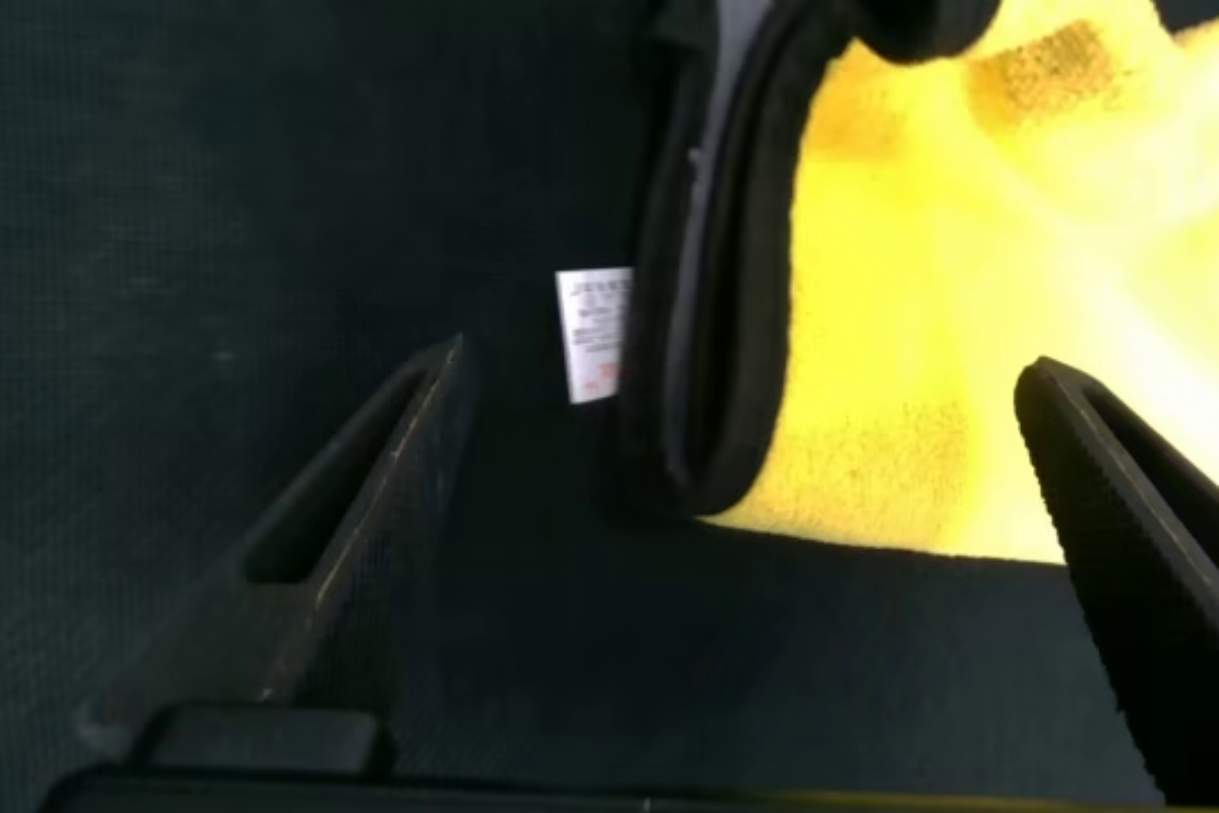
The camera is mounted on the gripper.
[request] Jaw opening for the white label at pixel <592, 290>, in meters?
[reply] 0.011 meters
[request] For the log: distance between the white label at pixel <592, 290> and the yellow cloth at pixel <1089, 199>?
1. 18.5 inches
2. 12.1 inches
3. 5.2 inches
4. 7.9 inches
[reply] 3. 5.2 inches
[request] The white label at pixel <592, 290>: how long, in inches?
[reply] 1.0 inches
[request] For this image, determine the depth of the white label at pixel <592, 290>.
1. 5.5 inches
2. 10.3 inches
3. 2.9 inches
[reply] 1. 5.5 inches
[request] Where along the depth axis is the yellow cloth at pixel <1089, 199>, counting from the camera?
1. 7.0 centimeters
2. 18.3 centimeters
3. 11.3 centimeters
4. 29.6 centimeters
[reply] 2. 18.3 centimeters
